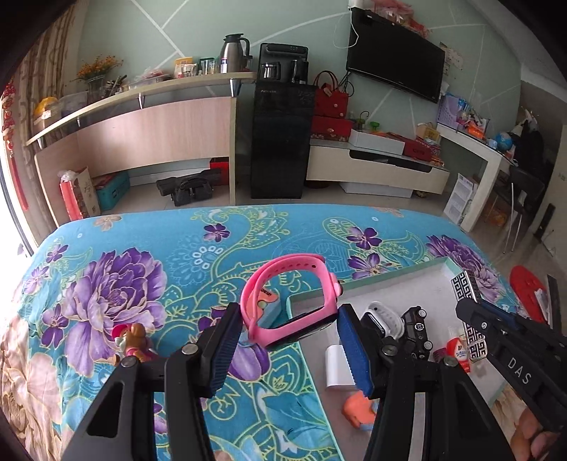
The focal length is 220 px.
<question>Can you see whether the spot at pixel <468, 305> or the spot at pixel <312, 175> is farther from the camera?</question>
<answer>The spot at pixel <312, 175>.</answer>
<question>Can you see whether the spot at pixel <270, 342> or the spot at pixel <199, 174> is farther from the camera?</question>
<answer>The spot at pixel <199, 174>.</answer>
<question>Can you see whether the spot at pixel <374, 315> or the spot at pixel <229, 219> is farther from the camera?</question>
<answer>The spot at pixel <229, 219>.</answer>
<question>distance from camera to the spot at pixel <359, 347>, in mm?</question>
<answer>77 mm.</answer>
